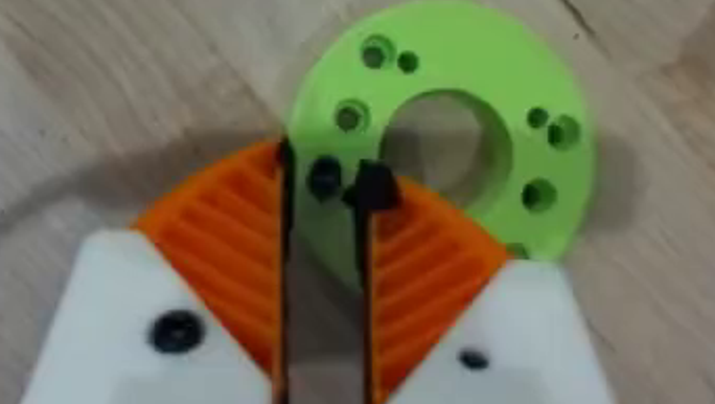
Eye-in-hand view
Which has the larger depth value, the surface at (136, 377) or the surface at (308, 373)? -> The surface at (308, 373) is the farther one.
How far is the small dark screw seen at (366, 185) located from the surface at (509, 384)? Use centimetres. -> The distance is about 6.0 cm.
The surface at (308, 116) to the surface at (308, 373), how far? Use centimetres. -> approx 7.9 cm
